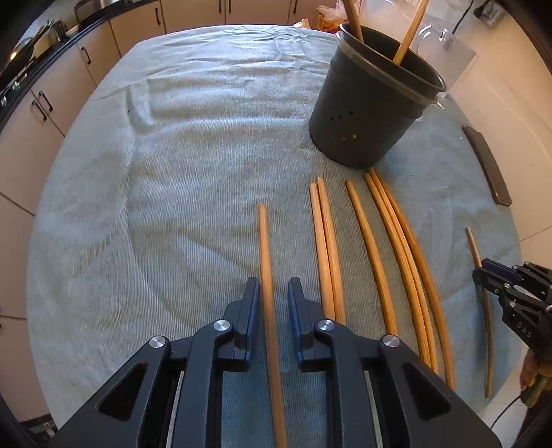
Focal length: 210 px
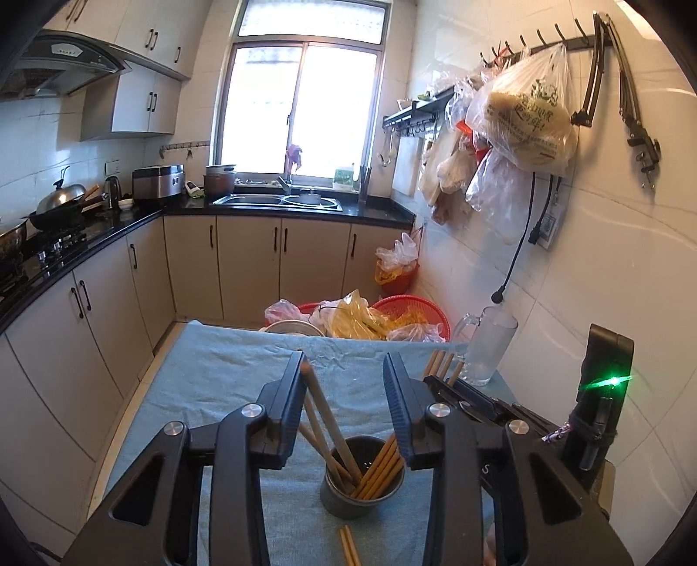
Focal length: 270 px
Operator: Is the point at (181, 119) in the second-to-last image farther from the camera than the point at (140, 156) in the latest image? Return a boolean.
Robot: False
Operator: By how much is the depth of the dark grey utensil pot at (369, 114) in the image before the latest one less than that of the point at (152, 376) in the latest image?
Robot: 100.8 cm
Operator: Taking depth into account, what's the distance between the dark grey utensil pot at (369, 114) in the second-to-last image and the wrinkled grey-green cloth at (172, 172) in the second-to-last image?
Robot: Approximately 14.6 cm
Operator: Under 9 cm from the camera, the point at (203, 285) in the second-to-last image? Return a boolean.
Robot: False
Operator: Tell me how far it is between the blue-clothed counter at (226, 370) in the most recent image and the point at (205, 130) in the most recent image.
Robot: Approximately 183.3 cm
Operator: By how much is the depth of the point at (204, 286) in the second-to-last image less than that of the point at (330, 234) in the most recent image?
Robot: 127.3 cm
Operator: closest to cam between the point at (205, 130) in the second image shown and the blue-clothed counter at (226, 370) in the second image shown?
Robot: The blue-clothed counter at (226, 370) in the second image shown
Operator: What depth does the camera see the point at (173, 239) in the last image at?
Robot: Approximately 129.1 cm
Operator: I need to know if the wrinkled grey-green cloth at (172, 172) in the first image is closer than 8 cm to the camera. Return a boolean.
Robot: False
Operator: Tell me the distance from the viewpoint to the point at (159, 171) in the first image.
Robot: Approximately 14.5 cm
